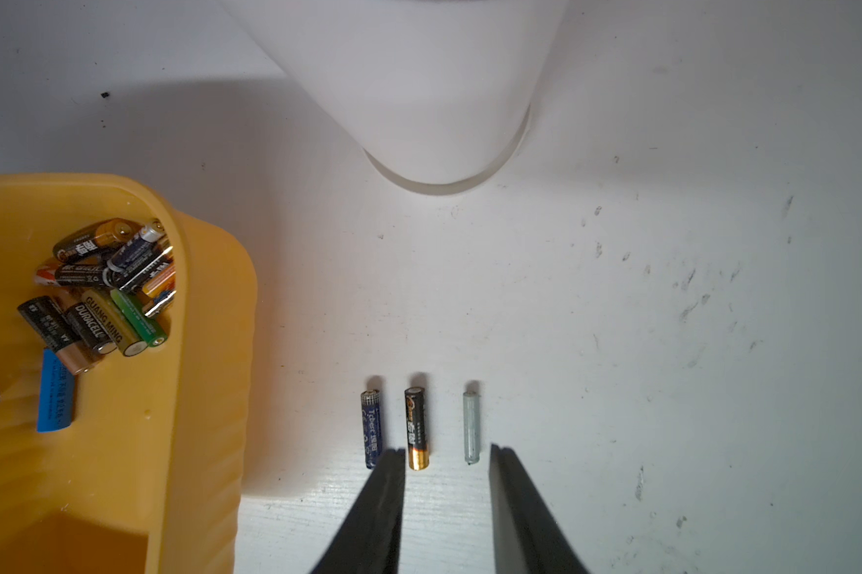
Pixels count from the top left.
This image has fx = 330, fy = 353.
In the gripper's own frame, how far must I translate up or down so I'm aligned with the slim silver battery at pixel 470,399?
You'd move 0.080 m down.

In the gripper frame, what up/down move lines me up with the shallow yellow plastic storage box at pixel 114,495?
Move 0.159 m down.

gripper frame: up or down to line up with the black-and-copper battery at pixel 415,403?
Move the gripper down.

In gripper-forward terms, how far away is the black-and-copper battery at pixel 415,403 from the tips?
Estimated 0.102 m.

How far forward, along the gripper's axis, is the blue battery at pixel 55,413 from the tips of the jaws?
About 0.105 m, forward only.

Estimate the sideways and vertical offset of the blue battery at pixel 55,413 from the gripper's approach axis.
Move the gripper 0.278 m left and 0.098 m down.

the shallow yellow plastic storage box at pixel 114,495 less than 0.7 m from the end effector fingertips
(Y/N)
Y.

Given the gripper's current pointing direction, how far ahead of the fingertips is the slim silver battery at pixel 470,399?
Approximately 0.103 m.

